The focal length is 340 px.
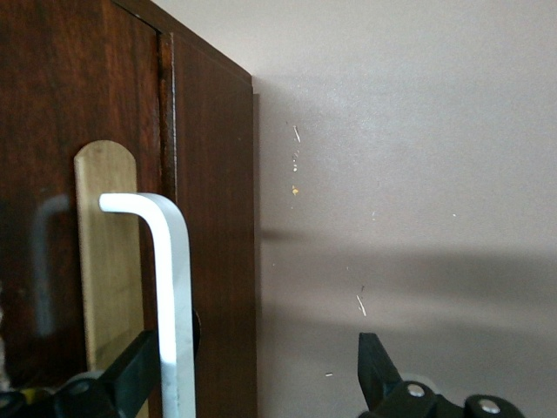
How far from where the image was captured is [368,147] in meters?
0.248

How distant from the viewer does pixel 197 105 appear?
186 mm

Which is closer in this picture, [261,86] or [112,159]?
[112,159]

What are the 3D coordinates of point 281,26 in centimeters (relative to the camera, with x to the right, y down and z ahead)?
(0.0, -14.4, 26.0)

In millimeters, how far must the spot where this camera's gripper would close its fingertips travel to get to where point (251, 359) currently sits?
126

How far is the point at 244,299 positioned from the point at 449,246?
0.507 ft

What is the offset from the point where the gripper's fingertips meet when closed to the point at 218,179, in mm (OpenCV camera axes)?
(-29, -83, 47)

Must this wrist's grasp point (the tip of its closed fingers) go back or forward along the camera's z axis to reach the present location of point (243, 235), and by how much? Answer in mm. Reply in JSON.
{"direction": "forward", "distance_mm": 87}

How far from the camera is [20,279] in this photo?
0.338 ft

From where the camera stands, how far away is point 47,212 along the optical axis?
0.111 meters

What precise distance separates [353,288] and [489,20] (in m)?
0.205

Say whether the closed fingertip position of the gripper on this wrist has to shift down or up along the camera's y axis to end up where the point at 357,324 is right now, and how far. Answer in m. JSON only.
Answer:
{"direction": "down", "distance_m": 0.025}

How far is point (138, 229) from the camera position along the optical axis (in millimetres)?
147

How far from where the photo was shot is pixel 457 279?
237 mm

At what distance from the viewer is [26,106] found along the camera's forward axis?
0.339ft

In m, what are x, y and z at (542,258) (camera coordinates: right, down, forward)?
(0.172, 0.030, 0.220)

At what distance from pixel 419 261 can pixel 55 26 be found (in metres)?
0.241

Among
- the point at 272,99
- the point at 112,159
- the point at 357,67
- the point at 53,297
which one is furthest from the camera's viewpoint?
the point at 272,99

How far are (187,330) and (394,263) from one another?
0.169 metres

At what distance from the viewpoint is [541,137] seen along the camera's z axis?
0.214 metres

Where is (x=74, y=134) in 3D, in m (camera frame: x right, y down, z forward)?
(-0.074, -0.028, 0.119)

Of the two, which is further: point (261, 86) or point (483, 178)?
point (261, 86)

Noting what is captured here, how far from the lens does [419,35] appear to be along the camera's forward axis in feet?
0.756

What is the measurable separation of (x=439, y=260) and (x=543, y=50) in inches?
5.82

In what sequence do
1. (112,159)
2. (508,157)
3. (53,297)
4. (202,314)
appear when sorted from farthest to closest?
(508,157)
(202,314)
(112,159)
(53,297)

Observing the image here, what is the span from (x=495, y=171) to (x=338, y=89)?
0.123m

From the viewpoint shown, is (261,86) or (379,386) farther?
(261,86)
